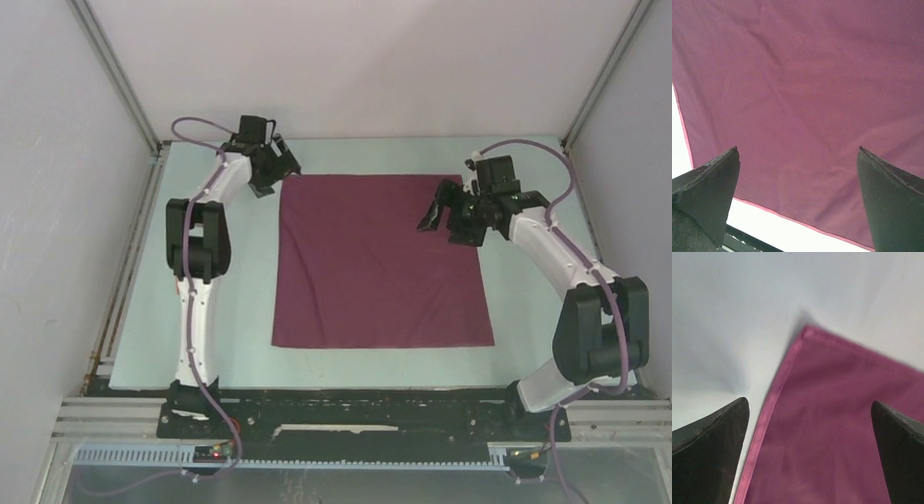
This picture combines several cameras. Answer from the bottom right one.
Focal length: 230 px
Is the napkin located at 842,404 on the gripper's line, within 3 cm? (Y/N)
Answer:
N
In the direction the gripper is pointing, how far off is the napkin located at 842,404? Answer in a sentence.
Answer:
Along the gripper's pointing direction, the napkin located at 842,404 lies ahead of the fingertips by 2.3 cm.
